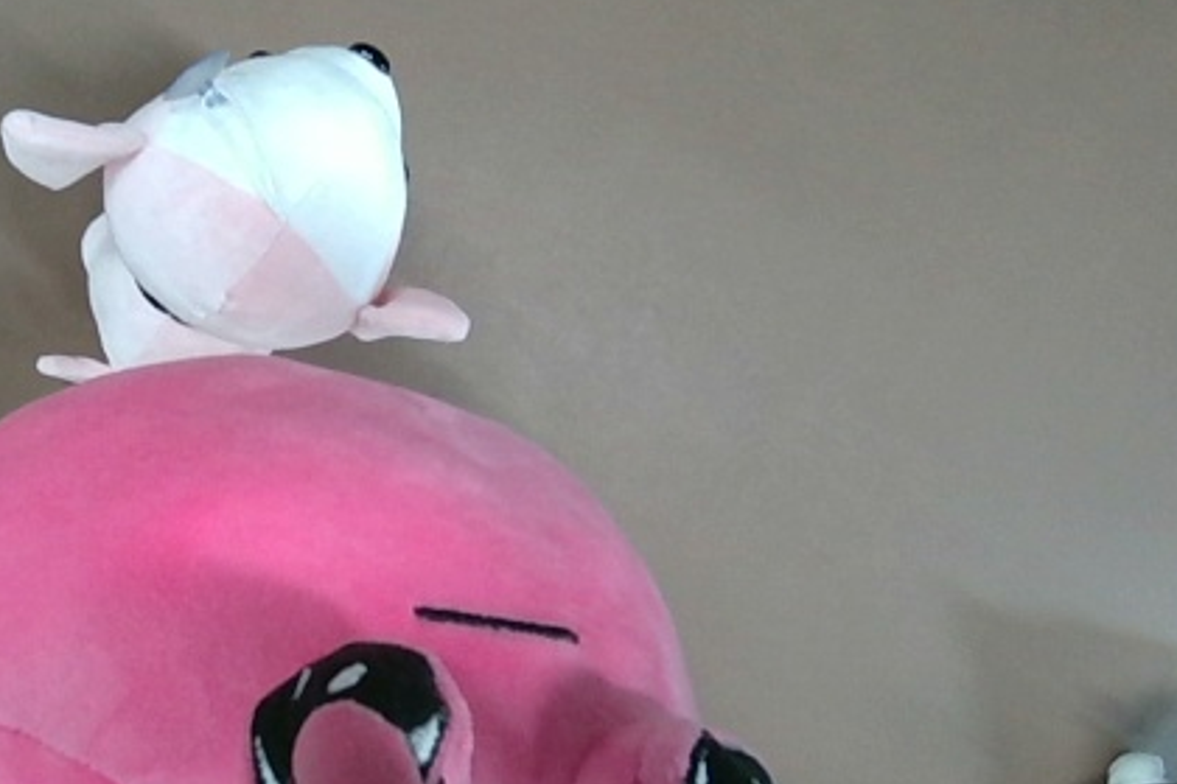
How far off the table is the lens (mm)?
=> 517 mm
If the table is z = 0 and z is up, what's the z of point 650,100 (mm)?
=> 0 mm
